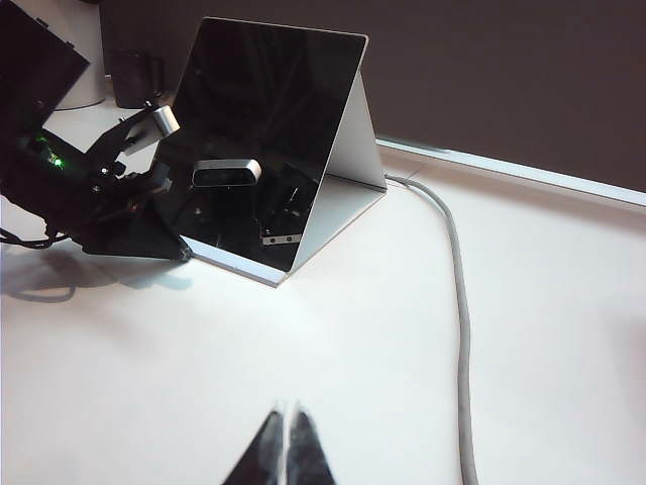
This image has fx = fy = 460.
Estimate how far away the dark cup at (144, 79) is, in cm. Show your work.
Actual size ≈ 10.0 cm
Edges: (112, 79), (163, 79)
Size in pixels = 163 - 112 = 51 px
Depth = focal length * actual size / size in pixels = 460 * 10.0 / 51 = 90.2 cm
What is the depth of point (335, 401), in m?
0.29
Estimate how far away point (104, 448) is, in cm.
24.9
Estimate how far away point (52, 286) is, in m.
0.37
